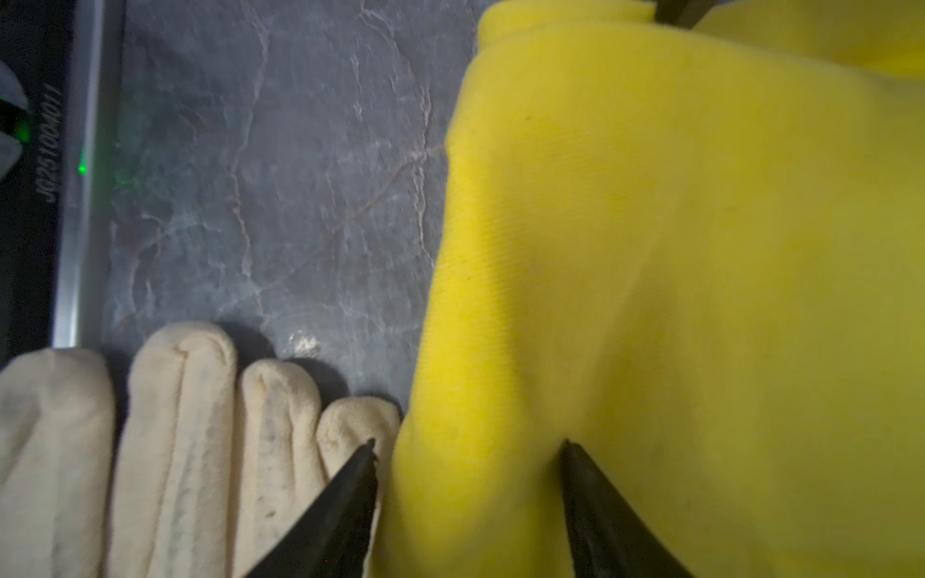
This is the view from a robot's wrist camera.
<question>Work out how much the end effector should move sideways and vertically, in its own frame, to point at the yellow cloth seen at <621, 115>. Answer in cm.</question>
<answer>right 4, up 9</answer>
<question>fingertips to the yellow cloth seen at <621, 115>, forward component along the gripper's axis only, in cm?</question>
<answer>4</answer>
